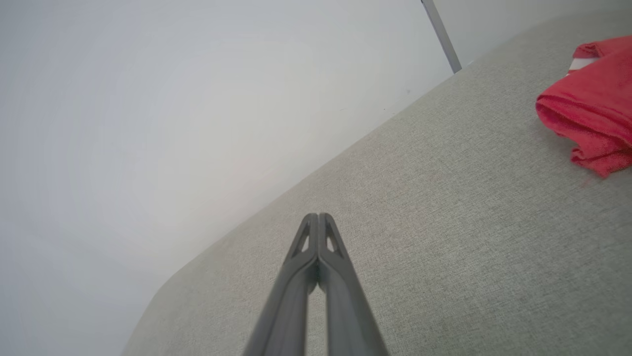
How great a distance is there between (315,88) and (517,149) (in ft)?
1.34

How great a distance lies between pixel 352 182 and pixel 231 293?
0.754 feet

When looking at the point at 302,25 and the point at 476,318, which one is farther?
the point at 302,25

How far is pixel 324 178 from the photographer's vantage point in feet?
1.30

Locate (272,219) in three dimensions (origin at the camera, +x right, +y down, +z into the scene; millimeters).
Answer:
(-74, 39, 415)

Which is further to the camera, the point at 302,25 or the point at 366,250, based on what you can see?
the point at 302,25

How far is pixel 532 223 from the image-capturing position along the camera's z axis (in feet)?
0.53

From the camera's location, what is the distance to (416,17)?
0.50 meters

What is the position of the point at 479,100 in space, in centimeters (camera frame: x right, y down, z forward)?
(19.2, -11.3, 28.2)

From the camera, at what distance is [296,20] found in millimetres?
491

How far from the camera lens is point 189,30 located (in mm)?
478

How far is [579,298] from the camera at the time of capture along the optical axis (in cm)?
12.5

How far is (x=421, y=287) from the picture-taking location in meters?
0.18

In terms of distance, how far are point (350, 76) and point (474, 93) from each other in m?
0.29

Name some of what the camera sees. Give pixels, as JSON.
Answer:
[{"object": "garment", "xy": [590, 111]}]

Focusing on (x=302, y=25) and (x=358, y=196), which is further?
(x=302, y=25)

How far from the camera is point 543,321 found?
0.13 metres

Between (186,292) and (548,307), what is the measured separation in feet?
1.66
